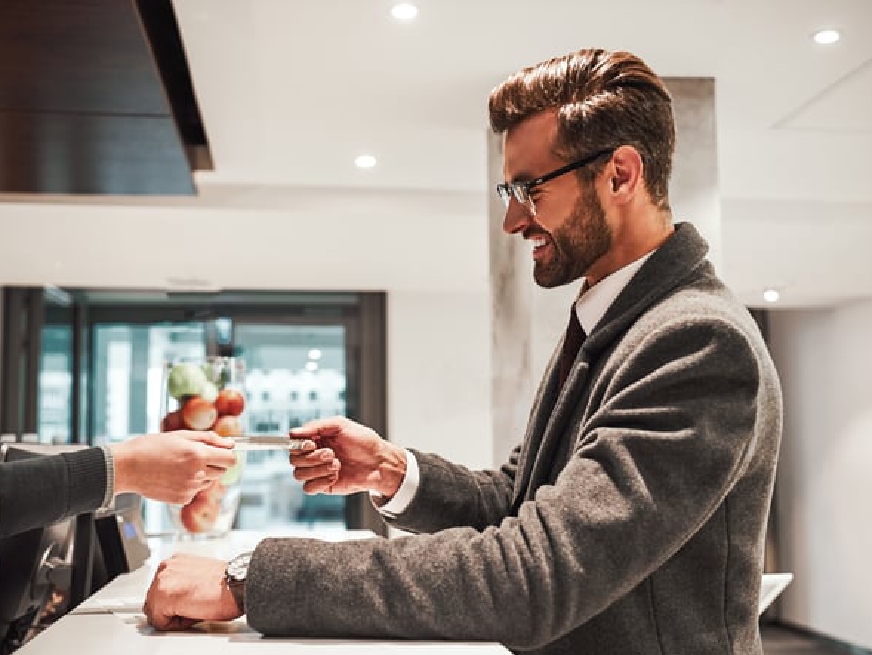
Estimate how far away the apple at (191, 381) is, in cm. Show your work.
Endpoints: (166, 382), (210, 382)
Real size ≈ 9.9 cm
Size in pixels = 210 - 166 = 44 px
Focal length ≈ 950 px
Distance = focal length * real size / size in pixels = 950 * 9.9 / 44 = 213.8 cm
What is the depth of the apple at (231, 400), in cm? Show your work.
Endpoints: (214, 402), (245, 402)
Real size ≈ 7.4 cm
Size in pixels = 245 - 214 = 31 px
Distance = focal length * real size / size in pixels = 950 * 7.4 / 31 = 226.8 cm
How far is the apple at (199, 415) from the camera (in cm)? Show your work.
Endpoints: (180, 413), (217, 413)
Real size ≈ 8.3 cm
Size in pixels = 217 - 180 = 37 px
Distance = focal length * real size / size in pixels = 950 * 8.3 / 37 = 213.1 cm
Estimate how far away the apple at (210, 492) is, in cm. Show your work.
Endpoints: (202, 500), (223, 483)
Real size ≈ 6.6 cm
Size in pixels = sqrt((223 - 202)^2 + (500 - 483)^2) = 27 px
Distance = focal length * real size / size in pixels = 950 * 6.6 / 27 = 232.2 cm
